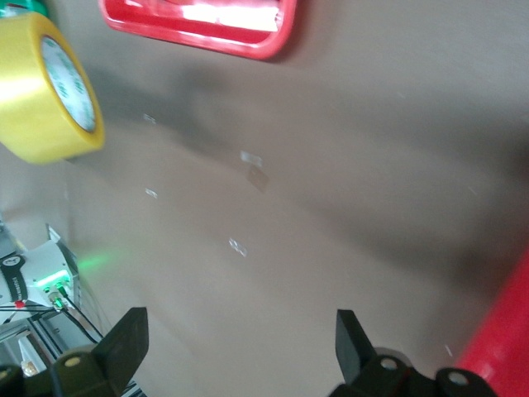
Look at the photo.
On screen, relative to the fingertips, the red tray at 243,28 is higher.
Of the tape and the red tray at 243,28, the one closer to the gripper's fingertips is the tape.
